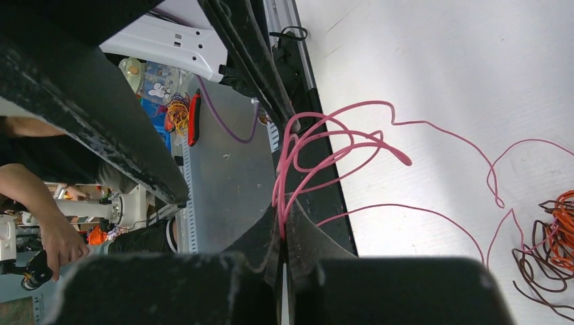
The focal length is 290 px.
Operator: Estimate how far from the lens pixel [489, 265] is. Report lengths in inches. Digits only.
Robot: 11.3
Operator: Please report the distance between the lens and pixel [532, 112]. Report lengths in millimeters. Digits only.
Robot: 275
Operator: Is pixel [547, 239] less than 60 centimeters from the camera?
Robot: yes
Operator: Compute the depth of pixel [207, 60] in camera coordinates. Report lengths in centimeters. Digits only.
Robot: 41.2
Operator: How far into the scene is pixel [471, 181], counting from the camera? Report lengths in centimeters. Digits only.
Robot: 30.6
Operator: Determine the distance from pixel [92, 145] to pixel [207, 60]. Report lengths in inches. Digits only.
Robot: 14.2
